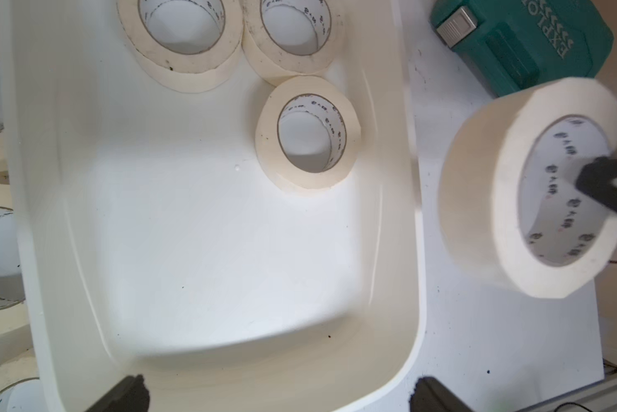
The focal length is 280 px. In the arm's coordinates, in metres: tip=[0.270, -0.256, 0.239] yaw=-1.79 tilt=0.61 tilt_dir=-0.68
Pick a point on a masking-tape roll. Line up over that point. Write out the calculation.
Masking-tape roll: pixel (520, 233)
Spot straight below the gripper: (221, 296)
Error right in the picture ≈ 0.143 m
Error up in the picture ≈ 0.053 m
Picture right, in the arm's axes = (cos(yaw), sin(yaw)) = (cos(-1.79), sin(-1.79)) = (-0.217, -0.976)
Picture up, in the arm's axes = (-sin(yaw), cos(yaw)) = (0.976, -0.217)
Move = error right × picture right + error up × picture up = 0.143 × (-0.217, -0.976) + 0.053 × (0.976, -0.217) = (0.021, -0.151) m
New position = tip + move = (0.270, -0.256) + (0.021, -0.151) = (0.291, -0.407) m
Distance to move = √(0.021² + (-0.151)²) = 0.152 m
Lined up to begin with (within 0.02 m)? 0.152 ≥ 0.02, so no
